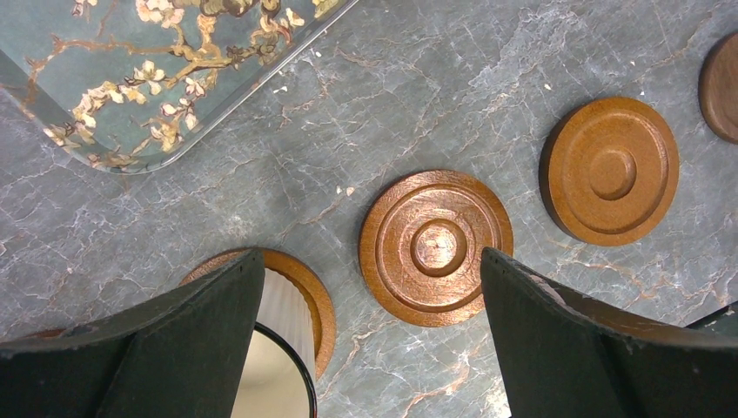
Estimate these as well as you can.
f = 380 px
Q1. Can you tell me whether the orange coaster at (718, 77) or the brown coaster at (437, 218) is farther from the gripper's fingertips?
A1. The orange coaster.

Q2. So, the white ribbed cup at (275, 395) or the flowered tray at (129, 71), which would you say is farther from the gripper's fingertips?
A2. The flowered tray.

